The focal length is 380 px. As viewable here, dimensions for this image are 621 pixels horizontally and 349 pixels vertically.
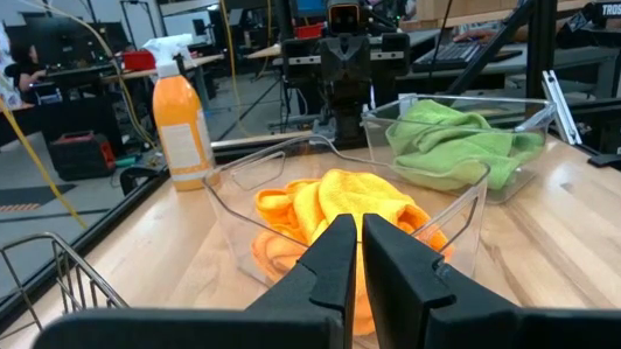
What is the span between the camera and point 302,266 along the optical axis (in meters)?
0.07

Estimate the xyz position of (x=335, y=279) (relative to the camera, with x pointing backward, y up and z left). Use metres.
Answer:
(-0.068, -0.019, -0.005)

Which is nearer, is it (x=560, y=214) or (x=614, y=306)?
(x=614, y=306)

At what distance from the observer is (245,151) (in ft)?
2.61

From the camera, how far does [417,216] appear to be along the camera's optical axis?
1.068 feet

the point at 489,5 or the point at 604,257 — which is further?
the point at 489,5

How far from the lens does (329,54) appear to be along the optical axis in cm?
53.0

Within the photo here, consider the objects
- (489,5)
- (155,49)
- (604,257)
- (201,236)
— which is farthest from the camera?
(489,5)

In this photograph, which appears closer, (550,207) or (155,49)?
(550,207)

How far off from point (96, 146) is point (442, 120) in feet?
13.24

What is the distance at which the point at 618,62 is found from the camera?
2693 millimetres

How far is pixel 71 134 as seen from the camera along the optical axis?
13.460 ft

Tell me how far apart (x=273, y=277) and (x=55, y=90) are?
4766mm

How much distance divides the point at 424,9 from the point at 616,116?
1.82 m

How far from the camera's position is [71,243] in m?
0.52

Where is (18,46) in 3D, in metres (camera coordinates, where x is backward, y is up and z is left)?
(-4.186, 1.401, 3.184)

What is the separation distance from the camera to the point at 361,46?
1.724ft

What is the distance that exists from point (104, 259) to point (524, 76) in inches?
30.66

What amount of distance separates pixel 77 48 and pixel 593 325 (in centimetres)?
511.6

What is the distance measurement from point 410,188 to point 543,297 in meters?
0.26

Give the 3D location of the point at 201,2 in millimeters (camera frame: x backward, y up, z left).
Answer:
(-5051, 2287, 1449)

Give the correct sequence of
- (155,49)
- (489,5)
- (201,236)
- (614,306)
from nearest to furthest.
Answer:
1. (614,306)
2. (201,236)
3. (155,49)
4. (489,5)

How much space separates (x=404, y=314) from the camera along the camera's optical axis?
73 millimetres
